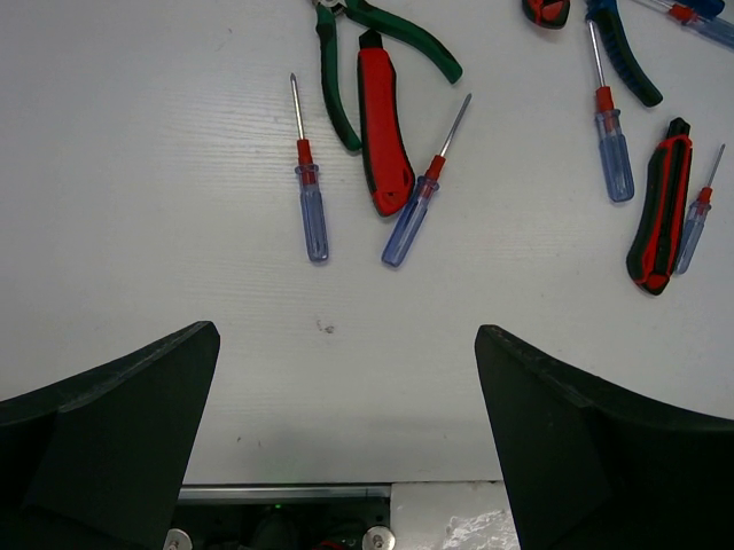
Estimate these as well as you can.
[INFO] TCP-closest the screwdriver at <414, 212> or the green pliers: the screwdriver
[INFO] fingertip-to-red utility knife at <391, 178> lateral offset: right: 2.9 centimeters
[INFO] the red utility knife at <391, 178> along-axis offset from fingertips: 21.8 centimeters
